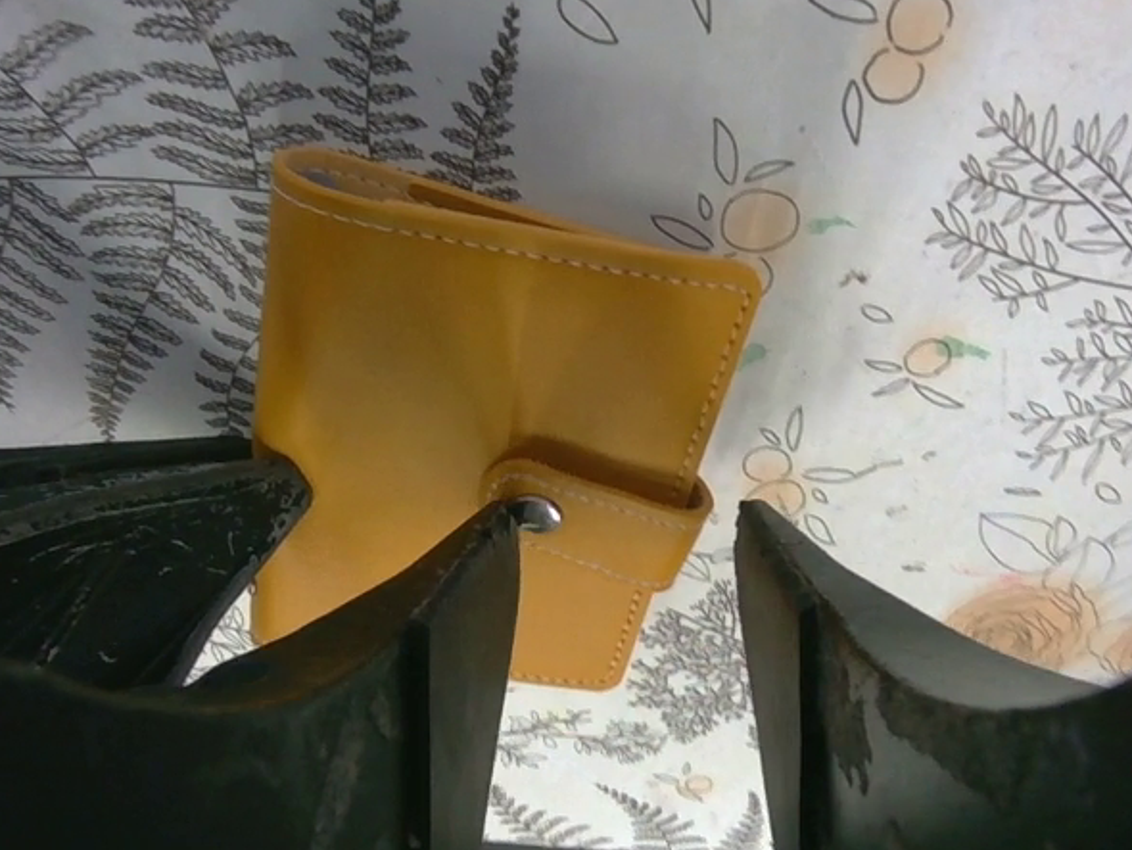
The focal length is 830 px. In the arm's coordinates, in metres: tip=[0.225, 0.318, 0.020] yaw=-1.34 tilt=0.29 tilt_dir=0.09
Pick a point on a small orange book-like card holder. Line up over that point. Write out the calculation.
Small orange book-like card holder: at (501, 350)
Where the gripper would land: (626, 520)
Gap right in the image ≈ -0.019 m
Gap up in the image ≈ 0.034 m
Image right, in the arm's axes = (cos(yaw), sin(yaw)) = (cos(-1.34), sin(-1.34)) = (0.229, -0.973)
Image up, in the arm's axes = (-sin(yaw), cos(yaw)) = (0.973, 0.229)
Move = gap right × image right + gap up × image up = -0.019 × (0.229, -0.973) + 0.034 × (0.973, 0.229) = (0.029, 0.026) m
Target = tip + move = (0.225, 0.318) + (0.029, 0.026) = (0.254, 0.344) m
Distance to move = √(0.029² + 0.026²) = 0.039 m
Lined up to begin with (within 0.02 m)? 0.039 ≥ 0.02, so no
